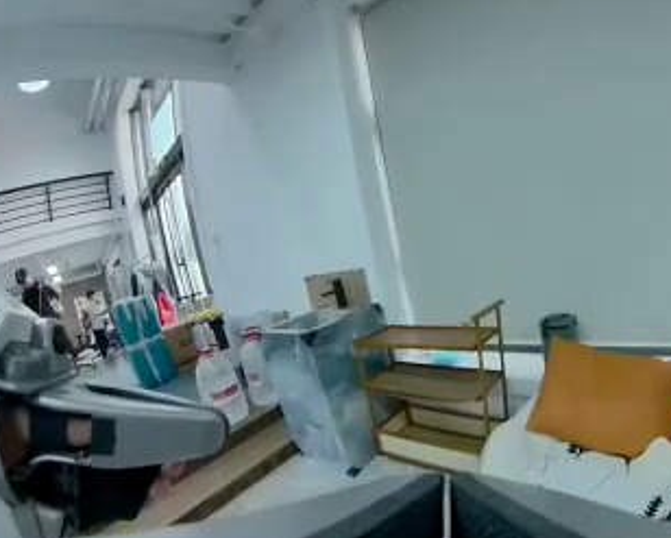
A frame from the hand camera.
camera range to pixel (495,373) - 1.31m
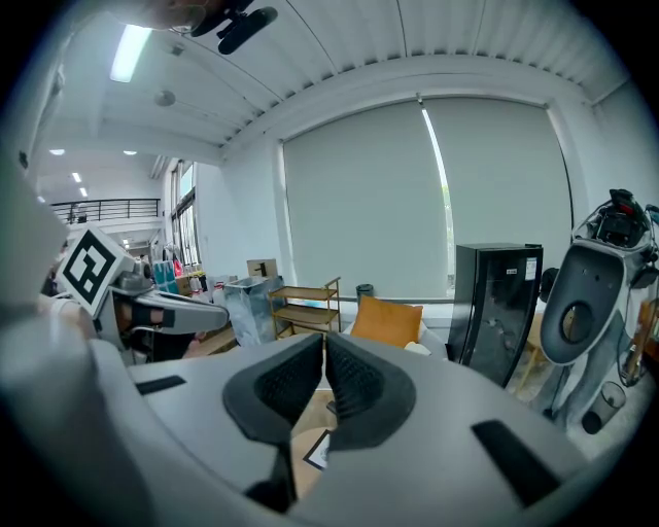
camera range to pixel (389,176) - 1.33m
